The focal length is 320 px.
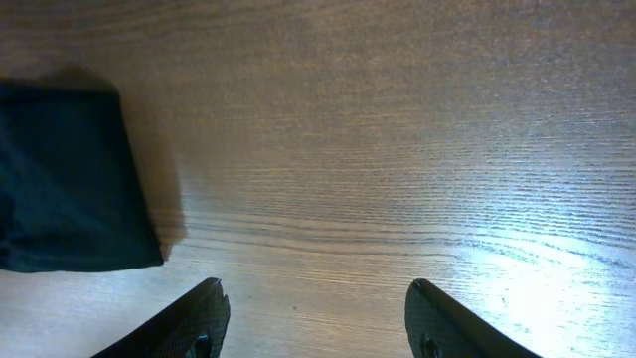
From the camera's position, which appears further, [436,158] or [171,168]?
[171,168]

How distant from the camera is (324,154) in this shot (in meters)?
0.22

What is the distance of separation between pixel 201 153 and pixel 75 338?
324 mm

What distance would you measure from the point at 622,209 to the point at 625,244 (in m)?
0.02

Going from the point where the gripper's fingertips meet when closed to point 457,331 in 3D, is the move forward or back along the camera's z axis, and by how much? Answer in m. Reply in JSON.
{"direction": "back", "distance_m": 0.029}

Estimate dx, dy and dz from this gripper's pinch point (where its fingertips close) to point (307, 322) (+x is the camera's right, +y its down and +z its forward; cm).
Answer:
(-0.6, 9.3, 18.8)

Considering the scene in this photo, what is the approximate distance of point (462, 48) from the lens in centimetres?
18.2

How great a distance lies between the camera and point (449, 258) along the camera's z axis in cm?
22.8

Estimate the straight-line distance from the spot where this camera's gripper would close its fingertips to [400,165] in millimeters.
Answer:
139

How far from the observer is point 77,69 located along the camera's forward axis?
25.0 centimetres

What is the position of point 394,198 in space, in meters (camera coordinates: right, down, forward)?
(0.054, 0.014, 0.223)

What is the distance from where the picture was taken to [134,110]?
0.820ft

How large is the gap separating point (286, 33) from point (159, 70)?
0.330 feet

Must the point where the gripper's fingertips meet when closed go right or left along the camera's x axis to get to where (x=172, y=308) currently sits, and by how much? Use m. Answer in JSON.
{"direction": "left", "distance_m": 0.031}

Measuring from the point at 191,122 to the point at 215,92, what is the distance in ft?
0.10

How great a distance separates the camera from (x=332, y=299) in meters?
0.27

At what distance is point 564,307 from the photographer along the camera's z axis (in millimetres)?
220

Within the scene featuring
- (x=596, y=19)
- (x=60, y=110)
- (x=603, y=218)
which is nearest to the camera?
(x=596, y=19)

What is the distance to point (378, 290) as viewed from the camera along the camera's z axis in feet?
0.83

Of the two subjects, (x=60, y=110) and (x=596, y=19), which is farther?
(x=60, y=110)

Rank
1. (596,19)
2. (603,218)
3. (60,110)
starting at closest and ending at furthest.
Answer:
(596,19) → (603,218) → (60,110)

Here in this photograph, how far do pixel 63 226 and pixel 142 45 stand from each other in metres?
0.18

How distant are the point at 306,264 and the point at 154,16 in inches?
8.34

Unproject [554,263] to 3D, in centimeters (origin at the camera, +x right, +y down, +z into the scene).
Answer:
(15.8, 5.6, 21.1)

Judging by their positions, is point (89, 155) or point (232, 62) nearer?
point (232, 62)

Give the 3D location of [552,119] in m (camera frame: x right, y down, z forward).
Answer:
(0.136, -0.033, 0.183)

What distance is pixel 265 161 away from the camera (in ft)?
0.78
